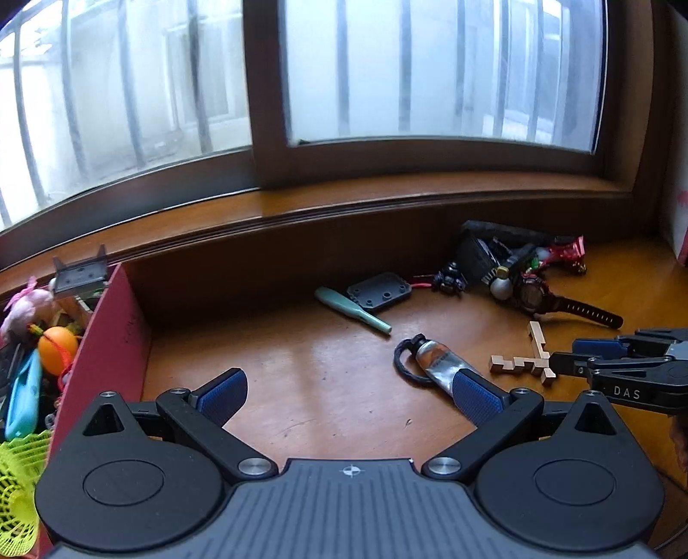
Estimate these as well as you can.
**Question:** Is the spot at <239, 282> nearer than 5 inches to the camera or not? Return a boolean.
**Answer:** False

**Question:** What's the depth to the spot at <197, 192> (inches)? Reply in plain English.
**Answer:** The spot at <197, 192> sits 15.1 inches from the camera.

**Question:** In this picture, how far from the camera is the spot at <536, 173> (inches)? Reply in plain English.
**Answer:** From where the picture was taken, the spot at <536, 173> is about 18.6 inches away.

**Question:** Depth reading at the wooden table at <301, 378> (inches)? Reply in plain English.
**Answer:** The wooden table at <301, 378> is at a depth of 10.8 inches.

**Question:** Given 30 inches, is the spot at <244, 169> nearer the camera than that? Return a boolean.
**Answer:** True

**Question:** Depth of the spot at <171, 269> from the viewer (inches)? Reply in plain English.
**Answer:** Looking through the camera, the spot at <171, 269> is about 11.6 inches away.

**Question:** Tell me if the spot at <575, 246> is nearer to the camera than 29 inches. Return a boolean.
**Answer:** True

